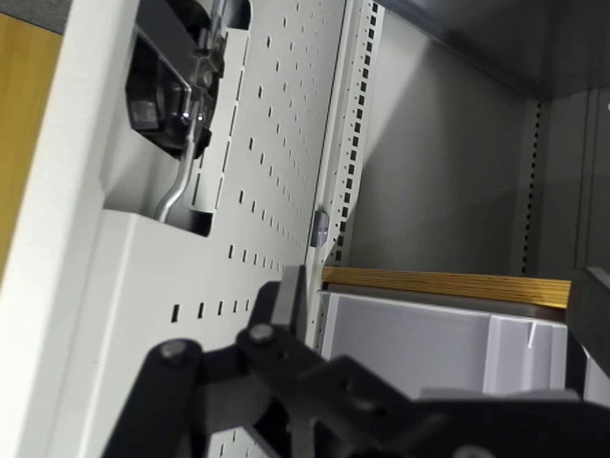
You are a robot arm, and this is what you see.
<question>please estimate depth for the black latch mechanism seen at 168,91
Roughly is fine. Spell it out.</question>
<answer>Two hundred twenty-four millimetres.</answer>
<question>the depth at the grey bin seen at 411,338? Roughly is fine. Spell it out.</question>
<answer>Six hundred ten millimetres.</answer>
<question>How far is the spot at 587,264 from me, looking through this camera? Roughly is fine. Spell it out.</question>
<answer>One thousand thirty-two millimetres.</answer>
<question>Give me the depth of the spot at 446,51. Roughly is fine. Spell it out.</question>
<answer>One thousand thirteen millimetres.</answer>
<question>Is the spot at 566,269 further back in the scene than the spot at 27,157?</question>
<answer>No.</answer>
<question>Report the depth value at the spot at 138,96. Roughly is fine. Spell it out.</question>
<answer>Two hundred thirteen millimetres.</answer>
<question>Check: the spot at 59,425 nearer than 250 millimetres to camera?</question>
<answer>Yes.</answer>
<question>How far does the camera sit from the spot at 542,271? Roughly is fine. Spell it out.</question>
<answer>One thousand one hundred eight millimetres.</answer>
